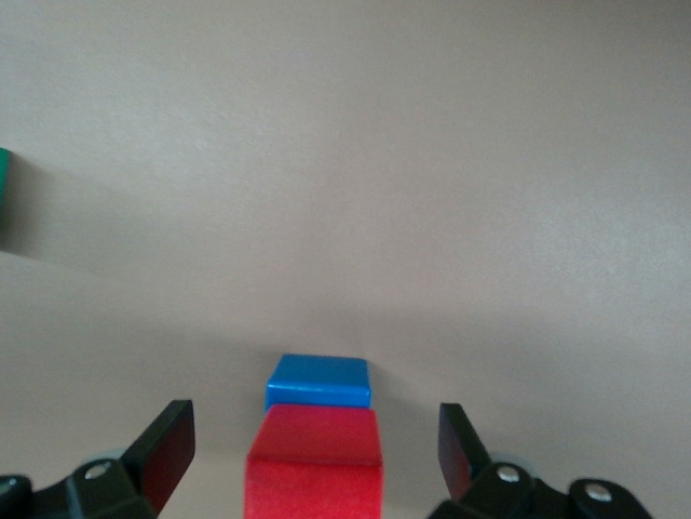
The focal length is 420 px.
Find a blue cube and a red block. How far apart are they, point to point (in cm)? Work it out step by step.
Blue cube: pixel (319, 381), depth ≈ 20.1 cm
Red block: pixel (314, 460), depth ≈ 14.0 cm
Offset in the image plane ≈ 0.9 cm
Depth offset = 20.1 - 14.0 = 6.1 cm
Straight-line distance = sqrt(offset in the image plane^2 + depth offset^2) = sqrt(0.9^2 + 6.1^2) = 6.2 cm
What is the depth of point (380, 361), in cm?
24.3
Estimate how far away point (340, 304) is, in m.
0.240
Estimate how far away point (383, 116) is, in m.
0.235
